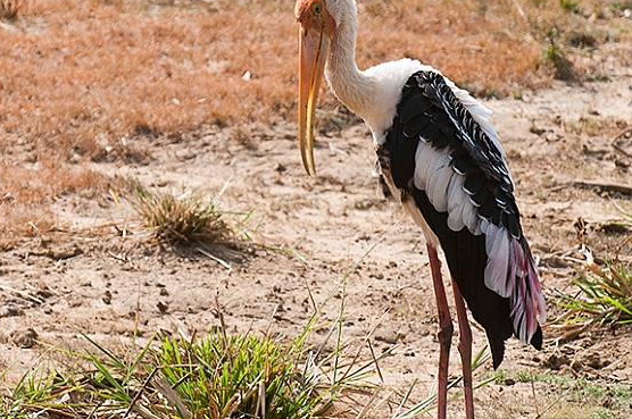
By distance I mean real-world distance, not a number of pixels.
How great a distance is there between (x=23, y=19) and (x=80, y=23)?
1.68 feet

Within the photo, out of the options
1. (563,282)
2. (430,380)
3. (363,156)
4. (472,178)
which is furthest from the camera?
(363,156)

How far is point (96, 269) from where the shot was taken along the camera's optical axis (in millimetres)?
12880

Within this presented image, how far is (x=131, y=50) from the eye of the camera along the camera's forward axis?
64.1 feet

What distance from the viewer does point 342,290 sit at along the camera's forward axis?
501 inches

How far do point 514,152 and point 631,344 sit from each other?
16.2ft

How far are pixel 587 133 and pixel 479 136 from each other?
24.9 ft

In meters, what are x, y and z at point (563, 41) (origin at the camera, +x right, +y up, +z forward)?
(2.18, 1.48, 20.69)

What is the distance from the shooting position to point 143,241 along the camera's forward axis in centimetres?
1337

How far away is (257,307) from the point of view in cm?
1239

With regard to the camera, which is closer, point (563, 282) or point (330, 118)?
point (563, 282)

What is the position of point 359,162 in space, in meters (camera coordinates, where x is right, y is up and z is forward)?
(0.30, 0.32, 16.36)

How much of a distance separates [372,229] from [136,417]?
484cm

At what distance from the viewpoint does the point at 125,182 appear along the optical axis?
49.5 ft

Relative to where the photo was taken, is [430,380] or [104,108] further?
[104,108]

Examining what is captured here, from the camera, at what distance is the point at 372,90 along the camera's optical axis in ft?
32.1

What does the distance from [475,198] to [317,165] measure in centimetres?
691

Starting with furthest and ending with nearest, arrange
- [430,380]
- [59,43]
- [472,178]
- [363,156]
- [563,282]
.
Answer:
[59,43], [363,156], [563,282], [430,380], [472,178]

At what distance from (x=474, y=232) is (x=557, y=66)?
33.2 ft

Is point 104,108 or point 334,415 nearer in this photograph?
point 334,415

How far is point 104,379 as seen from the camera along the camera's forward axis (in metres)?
10.1

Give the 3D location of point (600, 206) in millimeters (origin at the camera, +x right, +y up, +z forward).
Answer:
(1837, 22, 15183)

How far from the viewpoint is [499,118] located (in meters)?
17.6
